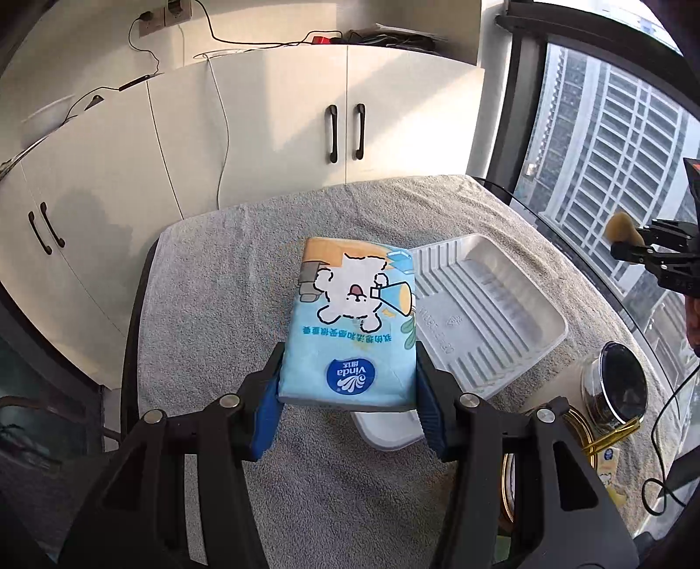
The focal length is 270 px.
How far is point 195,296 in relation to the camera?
307 millimetres

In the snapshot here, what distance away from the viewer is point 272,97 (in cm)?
40.8

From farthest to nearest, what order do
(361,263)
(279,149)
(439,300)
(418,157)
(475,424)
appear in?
(418,157), (279,149), (439,300), (361,263), (475,424)

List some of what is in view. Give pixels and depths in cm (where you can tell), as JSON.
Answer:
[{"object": "white ribbed tray", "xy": [490, 306], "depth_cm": 30.2}, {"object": "sponge", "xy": [620, 228]}, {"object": "light blue tissue pack", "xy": [352, 324], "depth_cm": 10.2}]

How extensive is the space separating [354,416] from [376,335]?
0.405ft

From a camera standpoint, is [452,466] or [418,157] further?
[418,157]

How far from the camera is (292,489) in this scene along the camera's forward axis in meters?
0.17

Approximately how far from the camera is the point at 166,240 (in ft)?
1.29

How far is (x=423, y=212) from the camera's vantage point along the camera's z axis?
449mm

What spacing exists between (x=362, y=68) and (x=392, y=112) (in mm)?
127

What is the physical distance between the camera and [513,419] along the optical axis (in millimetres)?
65

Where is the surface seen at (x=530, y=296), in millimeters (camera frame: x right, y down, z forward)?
(237, 23, 291)

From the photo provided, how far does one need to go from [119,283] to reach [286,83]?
623mm

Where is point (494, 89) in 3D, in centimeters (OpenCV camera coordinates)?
(39.8, -51.5, 51.3)

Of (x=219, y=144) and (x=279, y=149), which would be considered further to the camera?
(x=279, y=149)

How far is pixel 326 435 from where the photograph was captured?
0.665ft

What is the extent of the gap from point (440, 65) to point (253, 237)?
0.56m

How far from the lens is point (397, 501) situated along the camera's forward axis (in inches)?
6.31
